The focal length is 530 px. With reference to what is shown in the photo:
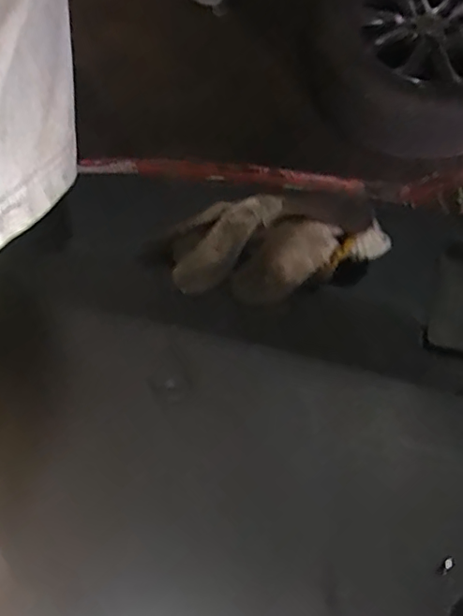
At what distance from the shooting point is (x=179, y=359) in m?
0.272

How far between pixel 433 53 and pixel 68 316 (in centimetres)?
163.9

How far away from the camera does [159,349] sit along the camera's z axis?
0.900ft

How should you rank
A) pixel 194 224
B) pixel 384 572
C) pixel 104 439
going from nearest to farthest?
pixel 384 572, pixel 104 439, pixel 194 224

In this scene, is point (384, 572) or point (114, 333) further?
point (114, 333)

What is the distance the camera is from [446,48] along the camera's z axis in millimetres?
1521

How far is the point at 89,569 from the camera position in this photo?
0.817 feet

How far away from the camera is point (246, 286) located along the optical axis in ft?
0.976

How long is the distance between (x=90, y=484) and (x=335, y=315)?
160mm

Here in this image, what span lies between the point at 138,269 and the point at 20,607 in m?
0.181

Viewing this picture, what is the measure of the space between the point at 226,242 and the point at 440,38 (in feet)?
5.196

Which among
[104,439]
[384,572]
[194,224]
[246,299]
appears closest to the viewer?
[384,572]

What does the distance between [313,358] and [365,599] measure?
0.111 metres

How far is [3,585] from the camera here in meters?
0.248

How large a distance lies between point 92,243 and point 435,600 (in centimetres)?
27.8

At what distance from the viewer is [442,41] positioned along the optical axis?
5.134 ft

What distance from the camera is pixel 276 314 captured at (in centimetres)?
28.9

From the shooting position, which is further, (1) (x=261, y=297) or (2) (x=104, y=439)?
(1) (x=261, y=297)

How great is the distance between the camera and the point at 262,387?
266 millimetres

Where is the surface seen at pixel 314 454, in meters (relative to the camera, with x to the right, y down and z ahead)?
(0.039, 0.069, 0.254)

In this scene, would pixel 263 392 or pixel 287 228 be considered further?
pixel 287 228

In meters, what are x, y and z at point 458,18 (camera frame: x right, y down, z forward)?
(0.622, -0.794, 1.452)

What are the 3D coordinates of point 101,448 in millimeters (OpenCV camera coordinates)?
(-64, 70, 264)
